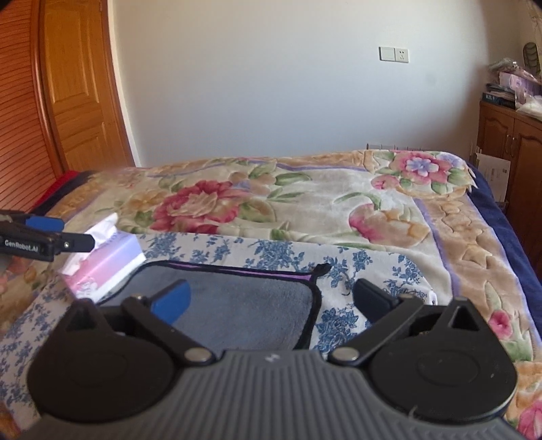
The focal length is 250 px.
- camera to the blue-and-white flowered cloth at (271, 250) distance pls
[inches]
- ~16 in.
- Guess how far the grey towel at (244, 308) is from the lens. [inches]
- ~12 in.
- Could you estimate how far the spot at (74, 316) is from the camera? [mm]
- ~64 mm.
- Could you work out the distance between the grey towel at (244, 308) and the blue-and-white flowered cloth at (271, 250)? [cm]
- ~12 cm.
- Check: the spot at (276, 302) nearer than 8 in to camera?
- Nope.
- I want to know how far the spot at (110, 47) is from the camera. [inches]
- ~50 in.
